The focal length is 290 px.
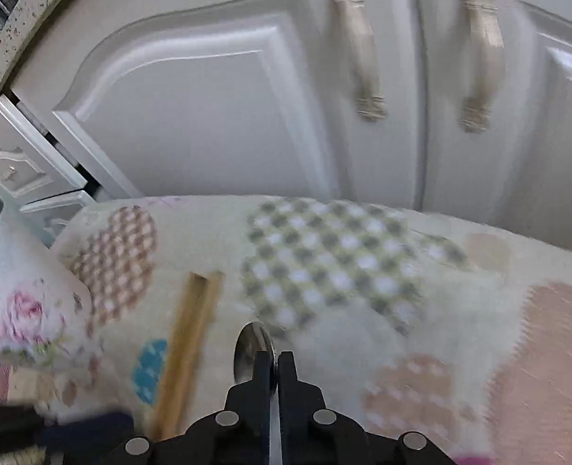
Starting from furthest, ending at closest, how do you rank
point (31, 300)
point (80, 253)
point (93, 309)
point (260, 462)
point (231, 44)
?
point (80, 253) → point (93, 309) → point (231, 44) → point (31, 300) → point (260, 462)

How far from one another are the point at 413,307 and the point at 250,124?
0.185 m

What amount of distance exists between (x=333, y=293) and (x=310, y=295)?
1.2cm

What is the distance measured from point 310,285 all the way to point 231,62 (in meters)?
0.165

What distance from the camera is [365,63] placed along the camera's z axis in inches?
5.90

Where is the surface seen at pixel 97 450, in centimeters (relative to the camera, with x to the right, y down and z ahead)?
(-8.7, 9.5, 8.1)

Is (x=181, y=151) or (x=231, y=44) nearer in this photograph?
(x=231, y=44)

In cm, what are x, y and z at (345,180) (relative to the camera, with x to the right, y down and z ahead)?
(5.3, -4.8, 25.4)

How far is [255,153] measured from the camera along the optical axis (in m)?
0.258

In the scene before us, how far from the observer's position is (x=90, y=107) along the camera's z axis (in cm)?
24.4

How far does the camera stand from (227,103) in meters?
0.216

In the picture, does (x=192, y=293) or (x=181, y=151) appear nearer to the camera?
(x=192, y=293)

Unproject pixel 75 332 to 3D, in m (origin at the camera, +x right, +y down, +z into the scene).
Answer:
(-0.161, 0.069, 0.167)

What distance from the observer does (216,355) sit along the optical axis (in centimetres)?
14.0

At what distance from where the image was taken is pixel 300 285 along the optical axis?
0.494 ft

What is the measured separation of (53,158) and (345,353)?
449 mm

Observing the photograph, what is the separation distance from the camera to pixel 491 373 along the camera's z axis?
96mm

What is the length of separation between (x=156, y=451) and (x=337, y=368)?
89mm

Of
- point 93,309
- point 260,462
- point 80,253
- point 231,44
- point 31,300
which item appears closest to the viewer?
point 260,462

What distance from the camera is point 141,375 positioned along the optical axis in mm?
144

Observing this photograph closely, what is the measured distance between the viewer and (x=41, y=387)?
15.8 cm

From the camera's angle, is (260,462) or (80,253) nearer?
(260,462)

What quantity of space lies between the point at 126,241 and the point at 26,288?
10.1 centimetres
